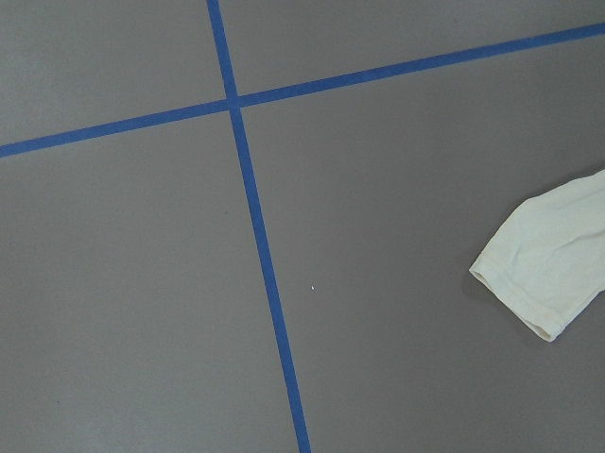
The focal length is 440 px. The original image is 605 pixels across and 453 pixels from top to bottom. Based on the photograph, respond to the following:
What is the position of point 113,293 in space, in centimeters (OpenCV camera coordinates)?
(-16.5, 5.6, 38.3)

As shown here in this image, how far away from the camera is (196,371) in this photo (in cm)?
38.3

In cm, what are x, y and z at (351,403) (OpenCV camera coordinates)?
(4.2, 15.2, 38.3)

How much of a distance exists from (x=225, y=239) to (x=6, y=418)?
0.250 meters

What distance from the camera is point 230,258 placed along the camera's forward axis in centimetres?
38.3

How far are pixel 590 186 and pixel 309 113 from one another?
248mm

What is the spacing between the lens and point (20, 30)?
1.254ft

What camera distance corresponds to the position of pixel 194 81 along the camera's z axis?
1.257 feet

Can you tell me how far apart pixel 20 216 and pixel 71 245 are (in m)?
0.052

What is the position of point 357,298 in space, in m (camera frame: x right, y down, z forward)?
(0.048, 0.061, 0.383)

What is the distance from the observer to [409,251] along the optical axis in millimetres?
384

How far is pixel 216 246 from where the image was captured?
383 mm

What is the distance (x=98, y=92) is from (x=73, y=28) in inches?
2.40

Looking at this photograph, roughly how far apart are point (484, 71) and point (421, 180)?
111 mm

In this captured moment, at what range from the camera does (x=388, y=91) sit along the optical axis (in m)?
0.384

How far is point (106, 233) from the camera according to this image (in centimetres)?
38.3

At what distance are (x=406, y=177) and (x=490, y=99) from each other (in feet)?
0.330

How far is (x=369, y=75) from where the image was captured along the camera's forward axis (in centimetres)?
38.4
